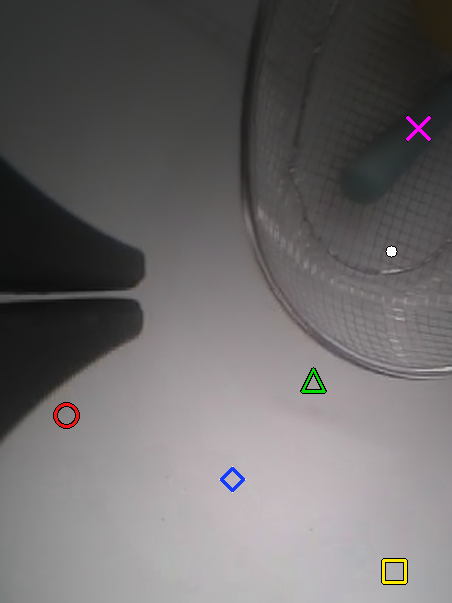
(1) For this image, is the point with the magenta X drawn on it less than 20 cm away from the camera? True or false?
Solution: False
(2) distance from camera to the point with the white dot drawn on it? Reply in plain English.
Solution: Looking through the camera, the point with the white dot drawn on it is about 40.0 cm away.
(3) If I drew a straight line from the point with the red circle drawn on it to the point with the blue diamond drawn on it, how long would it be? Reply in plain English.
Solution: From the point with the red circle drawn on it to the point with the blue diamond drawn on it it is 9.6 cm.
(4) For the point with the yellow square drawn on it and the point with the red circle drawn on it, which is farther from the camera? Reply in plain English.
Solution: Measured from the camera, the farther of the point with the yellow square drawn on it and the point with the red circle drawn on it is the point with the yellow square drawn on it.
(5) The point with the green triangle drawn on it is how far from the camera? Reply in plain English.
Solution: The image puts the point with the green triangle drawn on it at a depth of 40.3 cm.
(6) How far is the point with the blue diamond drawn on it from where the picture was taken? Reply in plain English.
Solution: The depth of the point with the blue diamond drawn on it is 39.9 cm.
